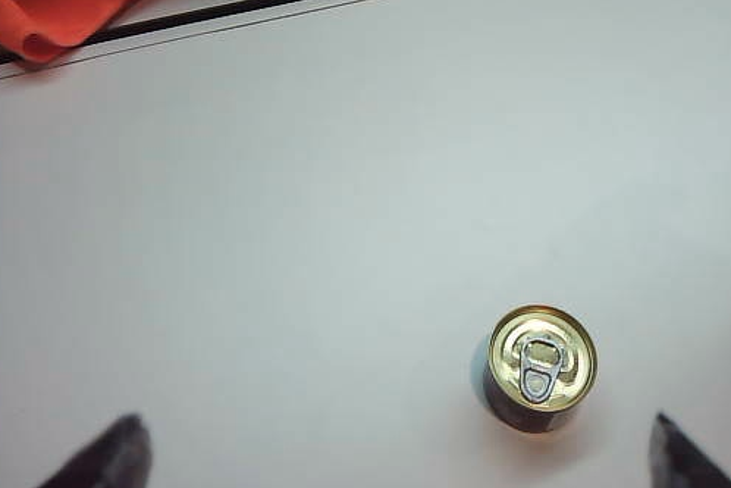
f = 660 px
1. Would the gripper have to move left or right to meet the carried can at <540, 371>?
Right.
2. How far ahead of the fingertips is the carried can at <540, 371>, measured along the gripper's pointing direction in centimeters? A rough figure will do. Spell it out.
Seventeen centimetres.
